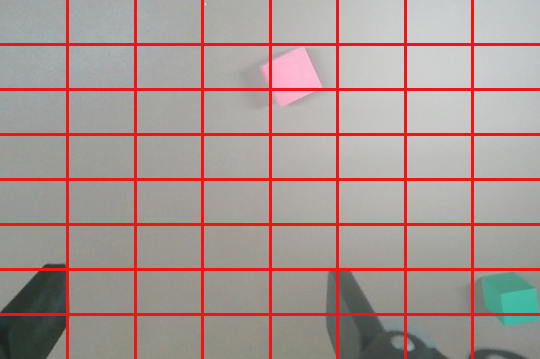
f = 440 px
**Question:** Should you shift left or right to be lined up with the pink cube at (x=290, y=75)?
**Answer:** right

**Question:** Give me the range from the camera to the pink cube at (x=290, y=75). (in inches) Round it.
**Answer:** approx. 22 inches

